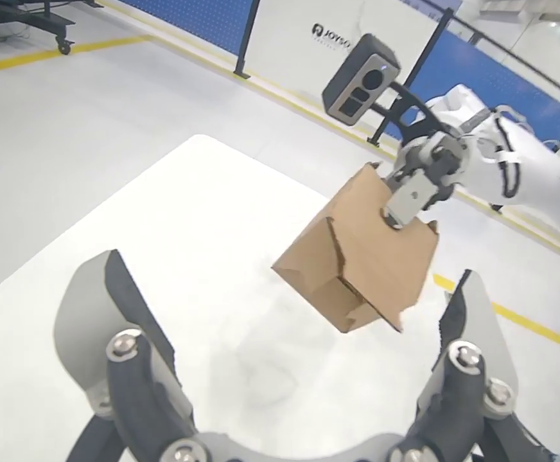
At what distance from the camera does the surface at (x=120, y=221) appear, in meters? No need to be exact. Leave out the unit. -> 0.43
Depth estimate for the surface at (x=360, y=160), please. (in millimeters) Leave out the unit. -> 2640
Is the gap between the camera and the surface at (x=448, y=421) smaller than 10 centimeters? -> Yes
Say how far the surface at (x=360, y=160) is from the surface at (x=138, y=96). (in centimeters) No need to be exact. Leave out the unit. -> 171
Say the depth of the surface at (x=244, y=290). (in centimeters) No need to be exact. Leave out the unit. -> 42
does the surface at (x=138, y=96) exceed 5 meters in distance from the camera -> No
